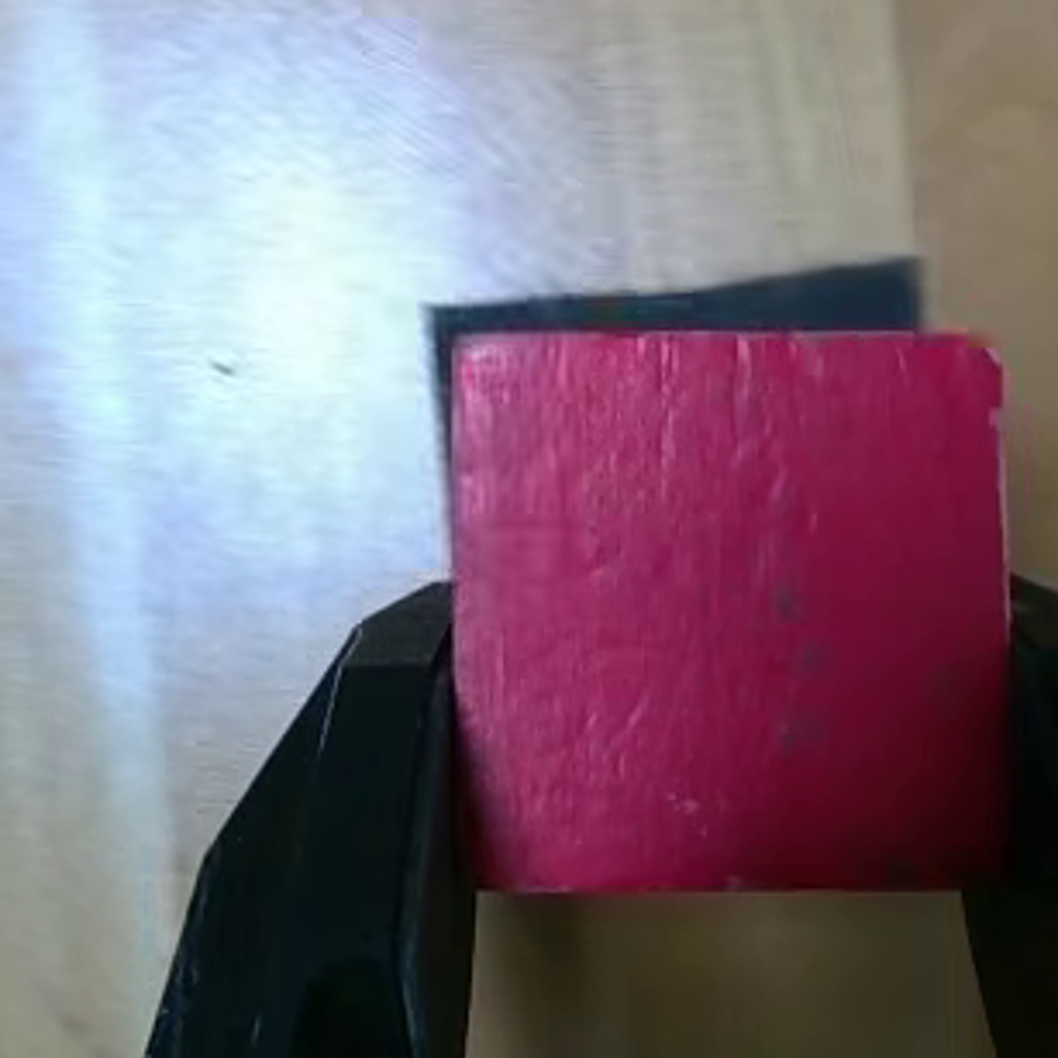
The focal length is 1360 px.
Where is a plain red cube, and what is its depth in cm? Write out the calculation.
Pixel: (732, 587)
Endpoints: (456, 613), (1008, 613)
Span in pixels = 1008 - 456 = 552 px
Real span ~ 4.2 cm
Depth = focal length * real span / span in pixels = 1360 * 4.2 / 552 = 10.3 cm
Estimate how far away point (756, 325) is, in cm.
14.0
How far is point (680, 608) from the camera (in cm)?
10.2
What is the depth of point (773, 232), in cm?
14.0
